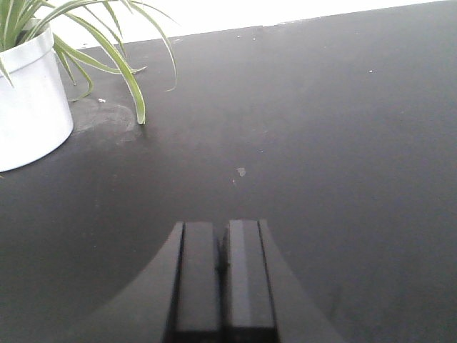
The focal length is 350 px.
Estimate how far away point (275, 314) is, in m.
0.075
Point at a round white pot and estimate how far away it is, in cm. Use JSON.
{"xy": [36, 116], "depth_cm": 39.8}
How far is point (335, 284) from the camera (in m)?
0.242
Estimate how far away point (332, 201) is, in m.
0.303
